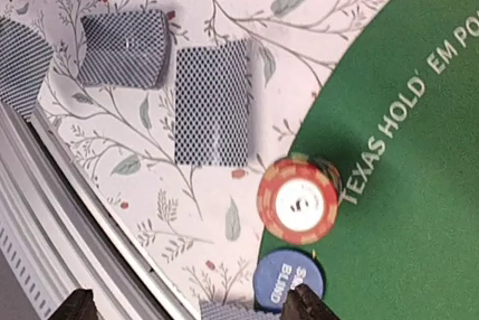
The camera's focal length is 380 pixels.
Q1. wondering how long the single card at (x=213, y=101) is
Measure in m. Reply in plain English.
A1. The longest side of the single card at (x=213, y=101) is approximately 0.084 m.

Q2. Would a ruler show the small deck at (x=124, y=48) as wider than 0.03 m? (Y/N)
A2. Y

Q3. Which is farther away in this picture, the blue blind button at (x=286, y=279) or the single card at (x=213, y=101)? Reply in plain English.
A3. Comparing the single card at (x=213, y=101) and the blue blind button at (x=286, y=279), the more distant object is the single card.

